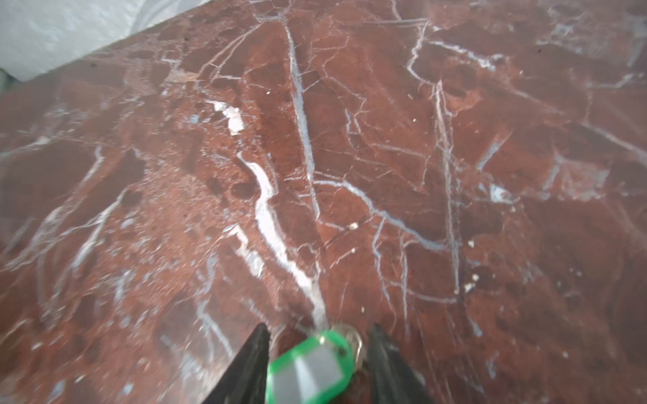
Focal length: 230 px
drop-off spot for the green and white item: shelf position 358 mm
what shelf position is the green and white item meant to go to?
it should go to shelf position 358 mm.
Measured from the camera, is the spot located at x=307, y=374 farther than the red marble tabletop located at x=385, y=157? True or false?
false
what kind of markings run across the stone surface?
it has irregular white and pale grey veins running through it.
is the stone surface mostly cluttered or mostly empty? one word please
empty
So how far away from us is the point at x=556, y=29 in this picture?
176mm
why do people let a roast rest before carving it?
resting lets the juices settle back into the meat so it stays moist when you cut it.
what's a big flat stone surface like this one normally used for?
it's normally used as a surface to put things on or work at.
